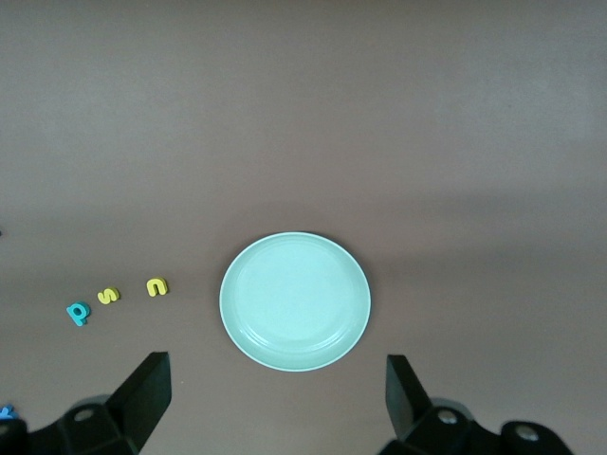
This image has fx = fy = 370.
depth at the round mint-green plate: 50.0 centimetres
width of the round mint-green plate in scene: 19.8 centimetres
